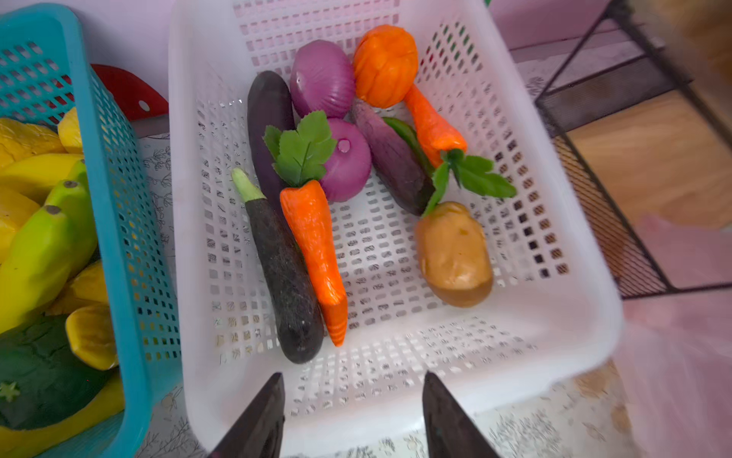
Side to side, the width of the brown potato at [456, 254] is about 0.056 meters.
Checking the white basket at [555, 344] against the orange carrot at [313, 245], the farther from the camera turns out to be the orange carrot.
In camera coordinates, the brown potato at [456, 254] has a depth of 0.212 meters.
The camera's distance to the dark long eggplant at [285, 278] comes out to 0.217 meters.
